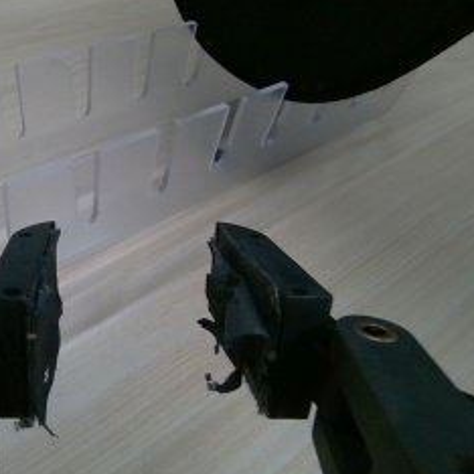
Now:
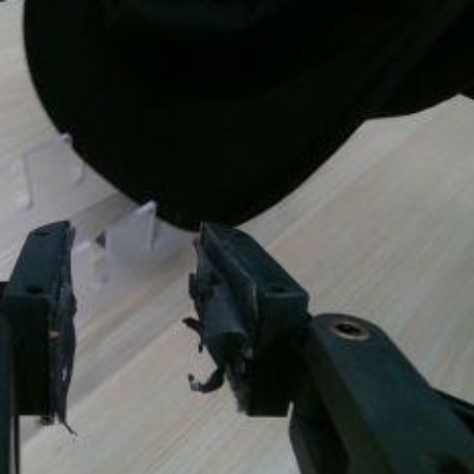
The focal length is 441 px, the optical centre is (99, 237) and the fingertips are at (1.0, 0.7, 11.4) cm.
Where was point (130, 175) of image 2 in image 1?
[254, 61]
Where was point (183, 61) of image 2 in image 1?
out of view
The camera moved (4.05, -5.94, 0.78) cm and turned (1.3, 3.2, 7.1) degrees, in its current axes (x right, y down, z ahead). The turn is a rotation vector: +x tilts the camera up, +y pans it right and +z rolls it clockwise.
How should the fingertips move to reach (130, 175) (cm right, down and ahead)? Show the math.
Same point in image 1: (254, 61)
Lens distortion: small
Without the rotation = (254, 61) rotated by (-1.3, -3.2, -7.1) degrees = (204, 59)
Disparity in y = 59 - 175 = -116 px
Pixels from centre = 59 - 237 = -178 px
Depth = (focal length * move down - pixels from centre * move ahead) / disparity = (441 * (-5.94) - (-178) * 0.78) / (-116) = (-2619.54 - (-138.84)) / (-116) = -2480.7 / (-116) = 21.4 cm
Right of the camera = (x - centre x) * depth / focal length = (130 - 99) * 21.4 / 441 = 1.5 cm
Down from the camera = (y - centre y) * depth / focal length = (175 - 237) * 21.4 / 441 = -3.0 cm
Offset = (right, down, depth) - fingertips = (1.5, -3.0, 21.4) - (1.0, 0.7, 11.4) = (0.5, -3.7, 10.0) cm
Would the fingertips close on that exact spot? no
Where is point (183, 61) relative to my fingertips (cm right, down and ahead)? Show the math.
Same point in image 1: out of view, so can't triangulate
Estimated depth ~ 18.0 cm
Right of the camera = (x - centre x) * depth / focal length = (183 - 99) * 18.0 / 441 = 3.4 cm
Down from the camera = (y - centre y) * depth / focal length = (61 - 237) * 18.0 / 441 = -7.2 cm
Offset = (right, down, depth) - fingertips = (3.4, -7.2, 18.0) - (1.0, 0.7, 11.4) = (2.4, -7.9, 6.6) cm
Would the fingertips close on that exact spot? no
